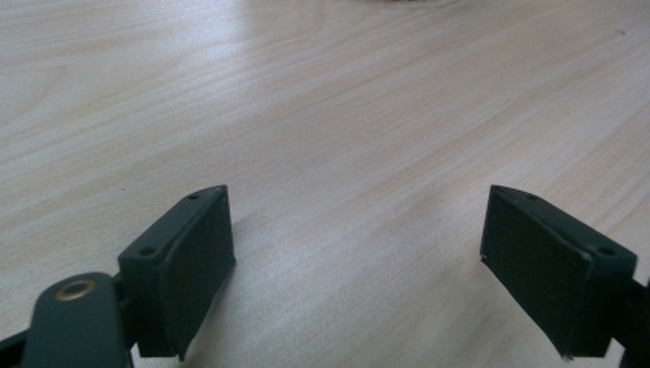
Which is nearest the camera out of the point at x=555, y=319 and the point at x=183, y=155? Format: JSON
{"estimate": "point at x=555, y=319"}
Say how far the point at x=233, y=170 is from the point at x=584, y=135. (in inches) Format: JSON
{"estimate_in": 6.4}
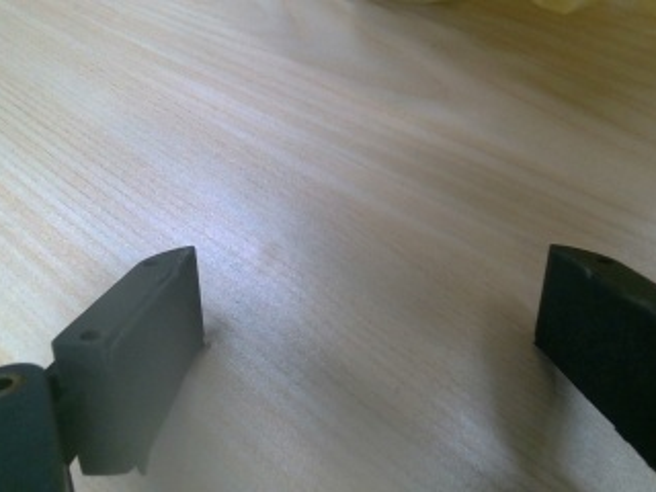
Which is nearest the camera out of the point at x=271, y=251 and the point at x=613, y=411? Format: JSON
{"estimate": "point at x=613, y=411"}
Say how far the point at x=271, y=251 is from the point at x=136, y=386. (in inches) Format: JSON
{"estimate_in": 2.2}
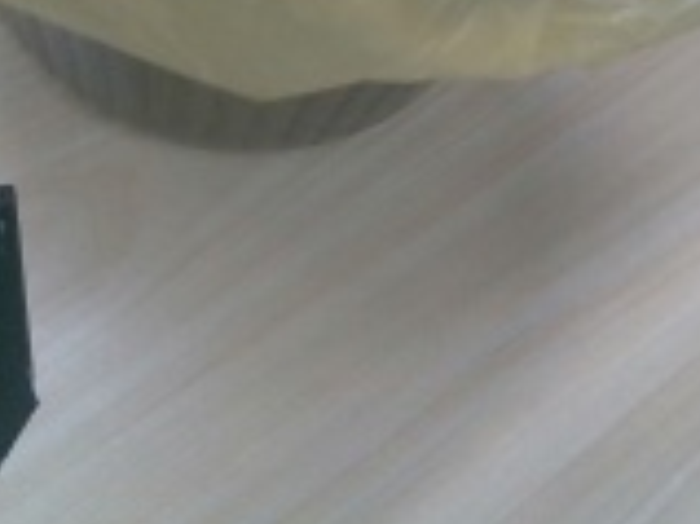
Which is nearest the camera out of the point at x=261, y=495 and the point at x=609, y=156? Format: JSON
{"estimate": "point at x=261, y=495"}
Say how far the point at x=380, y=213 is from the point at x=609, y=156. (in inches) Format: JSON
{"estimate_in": 3.3}
